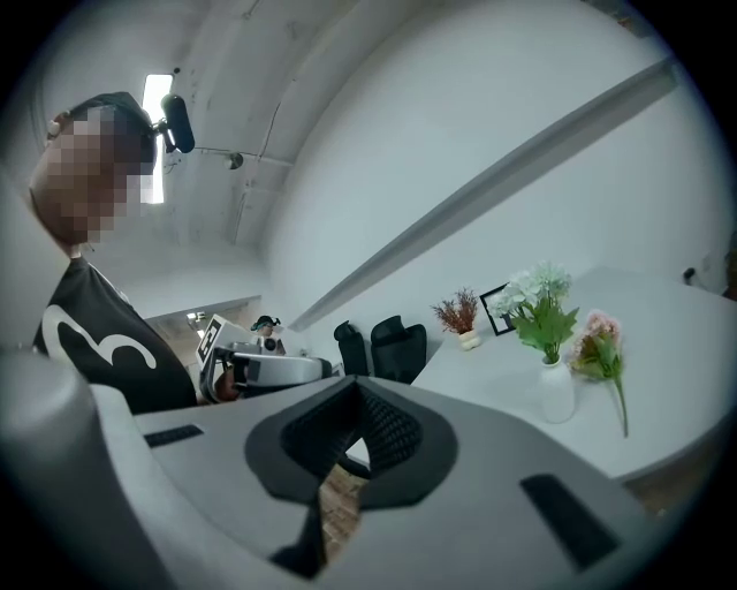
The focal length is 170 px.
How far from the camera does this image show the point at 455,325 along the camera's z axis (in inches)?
28.79

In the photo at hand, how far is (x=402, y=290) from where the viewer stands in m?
1.30

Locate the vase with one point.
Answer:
(556,392)

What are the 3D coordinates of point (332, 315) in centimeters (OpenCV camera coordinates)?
(-32.1, 25.1, 194.1)

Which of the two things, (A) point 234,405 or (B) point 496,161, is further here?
(B) point 496,161

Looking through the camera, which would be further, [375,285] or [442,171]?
[375,285]

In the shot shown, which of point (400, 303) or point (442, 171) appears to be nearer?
point (442, 171)

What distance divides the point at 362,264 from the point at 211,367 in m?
1.22

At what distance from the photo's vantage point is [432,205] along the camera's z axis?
894mm

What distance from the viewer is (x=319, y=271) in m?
1.71

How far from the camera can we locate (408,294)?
4.157 feet

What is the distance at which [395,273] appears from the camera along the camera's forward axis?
1319 mm

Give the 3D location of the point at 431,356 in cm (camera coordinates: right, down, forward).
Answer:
(51.8, 46.8, 118.7)

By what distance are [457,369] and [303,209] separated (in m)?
1.93

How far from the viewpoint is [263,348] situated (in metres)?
0.21

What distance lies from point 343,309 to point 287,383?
5.420 feet

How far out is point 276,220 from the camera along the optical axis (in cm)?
218.2

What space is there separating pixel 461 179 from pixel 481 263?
1.597 ft
